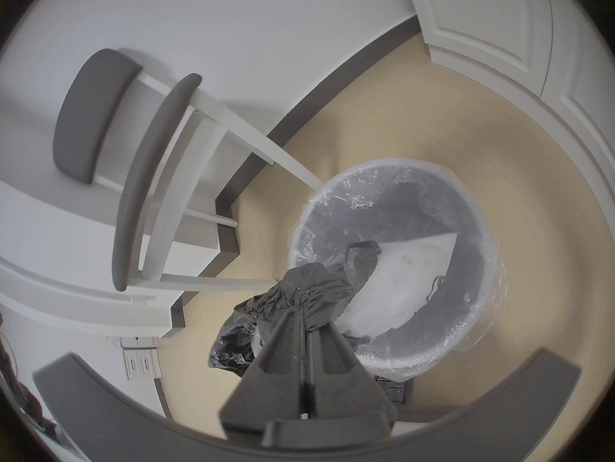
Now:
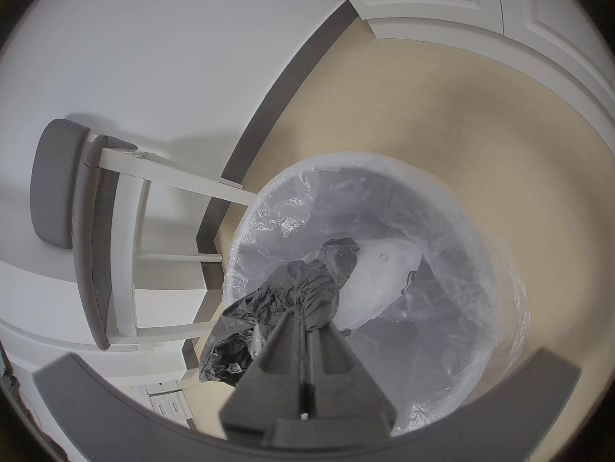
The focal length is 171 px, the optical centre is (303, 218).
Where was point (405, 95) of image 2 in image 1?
[446, 121]
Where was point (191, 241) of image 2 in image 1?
[211, 202]
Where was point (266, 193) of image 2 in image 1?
[354, 172]
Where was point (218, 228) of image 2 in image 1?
[238, 195]
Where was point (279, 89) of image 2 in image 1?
[331, 81]
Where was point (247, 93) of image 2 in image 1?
[303, 76]
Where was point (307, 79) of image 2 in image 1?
[358, 78]
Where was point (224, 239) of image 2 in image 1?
[244, 207]
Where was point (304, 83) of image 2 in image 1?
[355, 82]
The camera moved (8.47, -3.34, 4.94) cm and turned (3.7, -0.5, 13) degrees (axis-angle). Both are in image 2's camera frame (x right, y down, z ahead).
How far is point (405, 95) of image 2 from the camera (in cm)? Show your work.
In image 1: (446, 121)
Lens distortion: too large to triangulate
Depth by eye ≈ 30.5 cm
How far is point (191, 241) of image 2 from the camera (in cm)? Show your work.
In image 1: (211, 202)
Lens distortion: too large to triangulate
Depth by eye ≈ 68.6 cm
